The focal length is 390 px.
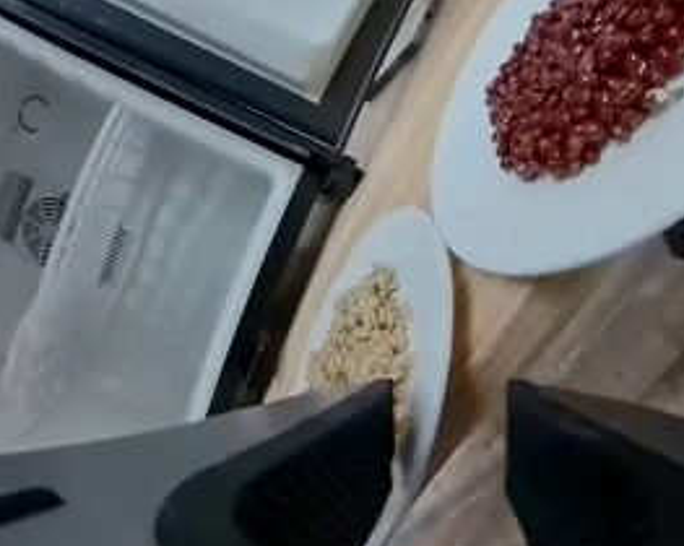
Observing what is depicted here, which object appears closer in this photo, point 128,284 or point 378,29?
point 378,29

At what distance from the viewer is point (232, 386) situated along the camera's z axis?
367mm

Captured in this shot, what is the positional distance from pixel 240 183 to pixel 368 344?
42.1cm

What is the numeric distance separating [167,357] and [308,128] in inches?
15.46

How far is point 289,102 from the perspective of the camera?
0.937 feet

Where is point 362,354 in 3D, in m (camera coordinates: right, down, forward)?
(0.008, 0.033, 0.162)

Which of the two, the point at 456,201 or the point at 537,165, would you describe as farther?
the point at 456,201

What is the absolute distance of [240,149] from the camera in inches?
13.31

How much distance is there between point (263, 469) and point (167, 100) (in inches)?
12.91

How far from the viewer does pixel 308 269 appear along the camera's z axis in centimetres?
39.4

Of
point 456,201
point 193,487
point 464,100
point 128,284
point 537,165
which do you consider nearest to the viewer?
point 193,487

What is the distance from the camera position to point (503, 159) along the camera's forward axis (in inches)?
4.35

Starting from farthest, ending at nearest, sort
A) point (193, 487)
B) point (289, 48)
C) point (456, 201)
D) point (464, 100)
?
1. point (289, 48)
2. point (464, 100)
3. point (456, 201)
4. point (193, 487)

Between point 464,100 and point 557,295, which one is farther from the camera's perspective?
point 464,100

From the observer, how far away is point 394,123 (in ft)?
1.007

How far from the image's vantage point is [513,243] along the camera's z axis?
0.296 ft

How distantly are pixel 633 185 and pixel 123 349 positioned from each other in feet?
1.973

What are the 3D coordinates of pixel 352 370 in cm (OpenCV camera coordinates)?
(0.4, 4.0, 16.5)

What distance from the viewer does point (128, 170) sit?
1.498 feet

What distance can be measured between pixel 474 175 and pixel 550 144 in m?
0.042

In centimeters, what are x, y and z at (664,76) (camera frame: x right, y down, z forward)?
(6.7, -4.0, 5.7)

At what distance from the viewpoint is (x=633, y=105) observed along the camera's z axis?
0.207ft

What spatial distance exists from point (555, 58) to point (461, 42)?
0.160m
